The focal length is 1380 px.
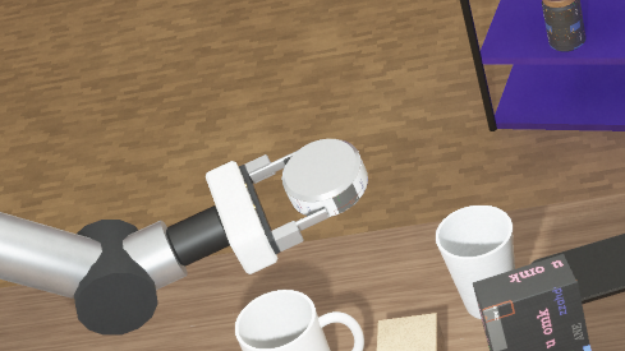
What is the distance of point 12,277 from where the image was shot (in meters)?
1.38

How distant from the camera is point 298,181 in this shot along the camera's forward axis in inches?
55.90

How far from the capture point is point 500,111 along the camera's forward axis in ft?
9.56

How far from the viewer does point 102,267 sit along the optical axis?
54.74 inches

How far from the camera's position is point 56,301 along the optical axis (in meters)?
1.63

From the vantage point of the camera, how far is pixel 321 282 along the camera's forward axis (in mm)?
1538

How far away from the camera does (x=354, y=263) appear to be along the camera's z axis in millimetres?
1548

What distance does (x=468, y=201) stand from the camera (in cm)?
275.1
